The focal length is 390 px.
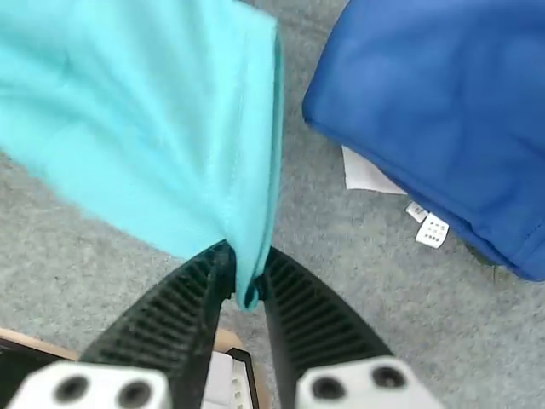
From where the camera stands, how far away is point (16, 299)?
0.26 meters

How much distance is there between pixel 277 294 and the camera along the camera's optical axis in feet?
0.35

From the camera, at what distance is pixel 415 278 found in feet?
0.87

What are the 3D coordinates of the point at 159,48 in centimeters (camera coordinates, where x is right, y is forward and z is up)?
(-4.8, 17.3, 6.8)

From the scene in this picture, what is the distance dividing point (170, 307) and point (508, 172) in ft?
0.54

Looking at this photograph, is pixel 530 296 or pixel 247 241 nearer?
pixel 247 241

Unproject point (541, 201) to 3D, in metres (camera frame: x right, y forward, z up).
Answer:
(0.130, 0.184, 0.000)

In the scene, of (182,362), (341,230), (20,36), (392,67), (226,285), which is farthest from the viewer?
(341,230)

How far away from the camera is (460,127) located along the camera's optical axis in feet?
0.56

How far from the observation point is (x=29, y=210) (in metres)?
0.25

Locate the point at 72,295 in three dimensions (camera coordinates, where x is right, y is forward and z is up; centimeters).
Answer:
(-13.2, 26.3, -6.4)

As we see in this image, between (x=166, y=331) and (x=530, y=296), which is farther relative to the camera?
(x=530, y=296)

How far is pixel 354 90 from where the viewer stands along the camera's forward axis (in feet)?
0.54

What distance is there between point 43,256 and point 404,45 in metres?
0.25

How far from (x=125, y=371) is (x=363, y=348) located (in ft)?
0.16

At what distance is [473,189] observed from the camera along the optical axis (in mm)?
181

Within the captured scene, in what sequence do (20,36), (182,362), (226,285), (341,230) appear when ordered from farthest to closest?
1. (341,230)
2. (20,36)
3. (226,285)
4. (182,362)

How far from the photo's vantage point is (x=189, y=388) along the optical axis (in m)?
0.09

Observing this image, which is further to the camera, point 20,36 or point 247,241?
point 20,36

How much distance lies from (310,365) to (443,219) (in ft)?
0.45

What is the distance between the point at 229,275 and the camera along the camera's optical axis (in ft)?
0.41

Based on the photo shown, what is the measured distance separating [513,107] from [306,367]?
0.496 feet

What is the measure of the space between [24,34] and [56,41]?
0.68 inches
